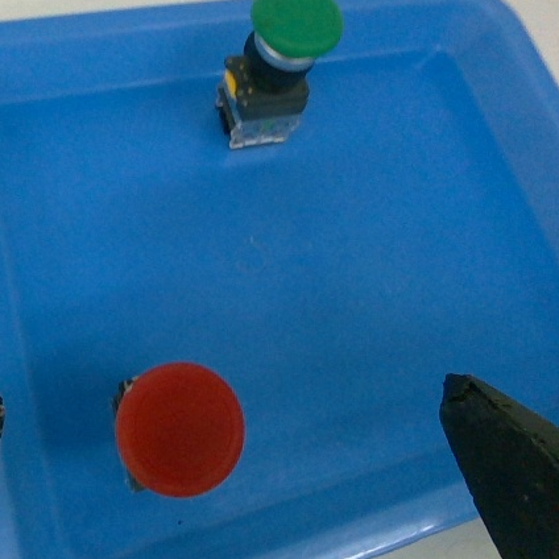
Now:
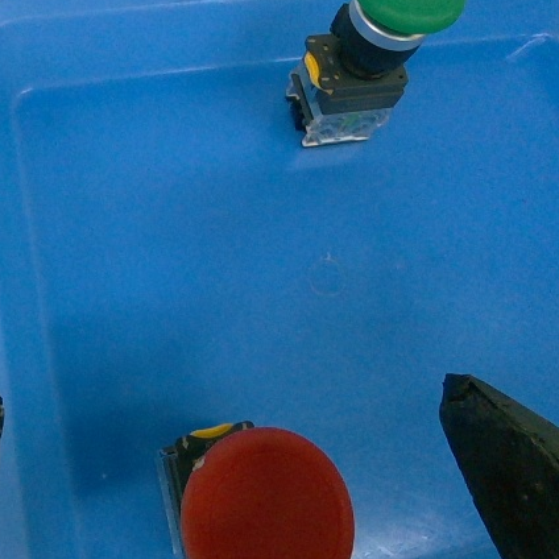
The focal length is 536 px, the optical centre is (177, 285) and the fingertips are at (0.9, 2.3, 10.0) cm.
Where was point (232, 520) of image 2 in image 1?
[153, 429]
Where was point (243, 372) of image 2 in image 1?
[182, 339]
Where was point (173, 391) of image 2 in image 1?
[126, 362]
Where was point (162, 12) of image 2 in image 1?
[108, 37]
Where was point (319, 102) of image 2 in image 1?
[239, 111]
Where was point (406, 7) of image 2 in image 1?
[295, 36]
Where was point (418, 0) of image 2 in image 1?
[304, 31]
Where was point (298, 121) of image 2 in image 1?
[226, 126]
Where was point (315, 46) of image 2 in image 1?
[232, 66]
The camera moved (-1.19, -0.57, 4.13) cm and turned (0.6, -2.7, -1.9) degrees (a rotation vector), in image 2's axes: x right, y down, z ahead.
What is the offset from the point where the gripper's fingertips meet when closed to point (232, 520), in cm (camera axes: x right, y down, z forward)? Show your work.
In image 1: (153, 429)
Lens distortion: small
Corrected for the turn = (153, 429) rotated by (-0.6, 2.7, 1.9) degrees = (173, 434)
Parallax in y = 434 - 520 = -86 px
Pixels from centre = 434 - 285 = 149 px
Depth = (focal length · move down - pixels from centre · move ahead) / parallax = (536 · (-0.57) - 149 · 4.13) / (-86) = (-305.52 - 615.37) / (-86) = -920.89 / (-86) = 10.7 cm
Right of the camera = (x - centre x) · depth / focal length = (232 - 177) · 10.7 / 536 = 1.1 cm
Down from the camera = (y - centre y) · depth / focal length = (520 - 285) · 10.7 / 536 = 4.7 cm
Offset = (right, down, depth) - fingertips = (1.1, 4.7, 10.7) - (0.9, 2.3, 10.0) = (0.2, 2.4, 0.7) cm
Between the fingers? no
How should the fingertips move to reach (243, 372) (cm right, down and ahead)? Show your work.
In image 1: (182, 339)
Lens distortion: small
Corrected for the turn = (182, 339) rotated by (-0.6, 2.7, 1.9) degrees = (205, 345)
Parallax in x = 205 - 243 = -38 px
Pixels from centre = 205 - 177 = 28 px
Depth = (focal length · move right - pixels from centre · move ahead) / parallax = (536 · (-1.19) - 28 · 4.13) / (-38) = (-637.84 - 115.64) / (-38) = -753.48 / (-38) = 19.8 cm
Right of the camera = (x - centre x) · depth / focal length = (243 - 177) · 19.8 / 536 = 2.4 cm
Down from the camera = (y - centre y) · depth / focal length = (372 - 285) · 19.8 / 536 = 3.2 cm
Offset = (right, down, depth) - fingertips = (2.4, 3.2, 19.8) - (0.9, 2.3, 10.0) = (1.5, 0.9, 9.8) cm
Between the fingers? no
